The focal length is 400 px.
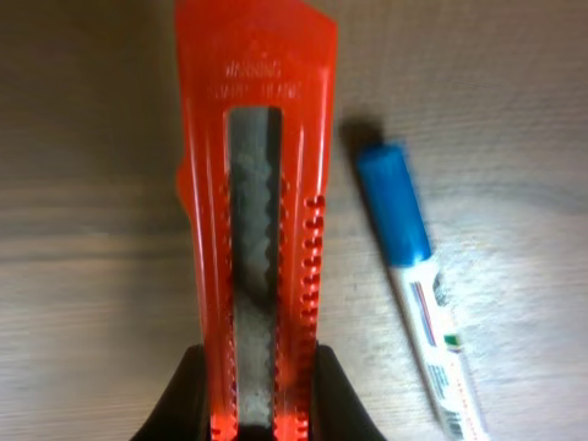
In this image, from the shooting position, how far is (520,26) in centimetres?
12.1

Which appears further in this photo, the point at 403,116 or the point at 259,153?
the point at 403,116

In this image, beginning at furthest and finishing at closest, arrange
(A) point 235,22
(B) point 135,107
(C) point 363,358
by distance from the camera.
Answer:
(C) point 363,358 → (B) point 135,107 → (A) point 235,22

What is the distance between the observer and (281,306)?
80mm

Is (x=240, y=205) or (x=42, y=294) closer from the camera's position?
(x=240, y=205)

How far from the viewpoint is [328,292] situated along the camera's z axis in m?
0.15

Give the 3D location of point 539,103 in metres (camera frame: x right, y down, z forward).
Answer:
(0.076, -0.037, 0.130)

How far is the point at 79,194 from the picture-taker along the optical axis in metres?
0.13

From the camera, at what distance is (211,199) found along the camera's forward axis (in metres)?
0.07

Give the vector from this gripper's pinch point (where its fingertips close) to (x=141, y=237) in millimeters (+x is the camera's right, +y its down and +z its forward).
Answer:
(-45, -29, 39)

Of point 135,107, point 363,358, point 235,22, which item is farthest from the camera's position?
point 363,358

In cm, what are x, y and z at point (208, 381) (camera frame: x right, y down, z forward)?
(-1.8, 3.5, 8.4)

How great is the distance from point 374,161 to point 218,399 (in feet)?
0.25

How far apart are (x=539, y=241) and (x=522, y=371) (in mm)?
59

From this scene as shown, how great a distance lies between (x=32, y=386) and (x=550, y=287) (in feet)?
0.68

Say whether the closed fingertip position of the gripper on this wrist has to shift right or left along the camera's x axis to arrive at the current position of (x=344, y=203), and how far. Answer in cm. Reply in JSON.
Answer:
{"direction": "right", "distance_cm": 2.5}

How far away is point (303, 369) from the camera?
8.5 cm

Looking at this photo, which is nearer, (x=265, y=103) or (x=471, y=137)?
(x=265, y=103)

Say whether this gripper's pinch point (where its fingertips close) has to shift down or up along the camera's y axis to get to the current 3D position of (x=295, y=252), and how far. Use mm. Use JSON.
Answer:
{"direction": "up", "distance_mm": 28}

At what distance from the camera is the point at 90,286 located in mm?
139

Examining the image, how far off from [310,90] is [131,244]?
96mm

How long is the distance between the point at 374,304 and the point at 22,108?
0.14 meters

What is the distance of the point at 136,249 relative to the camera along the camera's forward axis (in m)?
0.14

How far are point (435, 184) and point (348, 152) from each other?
1.25 inches

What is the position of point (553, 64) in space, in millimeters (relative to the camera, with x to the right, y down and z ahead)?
(78, -47, 126)

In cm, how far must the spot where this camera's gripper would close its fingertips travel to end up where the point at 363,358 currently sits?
7.8

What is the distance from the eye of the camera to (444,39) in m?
0.12
